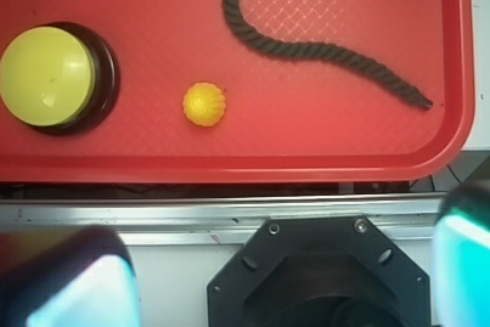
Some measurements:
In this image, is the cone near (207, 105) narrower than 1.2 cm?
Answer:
no
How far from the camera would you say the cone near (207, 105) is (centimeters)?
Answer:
27.0 cm
